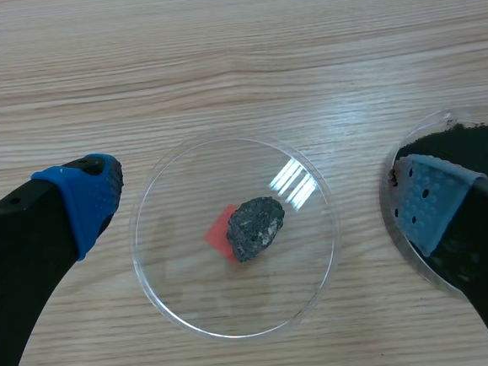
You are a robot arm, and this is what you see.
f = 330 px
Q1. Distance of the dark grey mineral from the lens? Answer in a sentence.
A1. From where the picture was taken, the dark grey mineral is about 148 mm away.

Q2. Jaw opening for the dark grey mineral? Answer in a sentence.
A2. The dark grey mineral is approximately 21 mm in width.

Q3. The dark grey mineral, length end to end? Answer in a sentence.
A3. In the real world, the longest dimension of the dark grey mineral is about 30 mm.

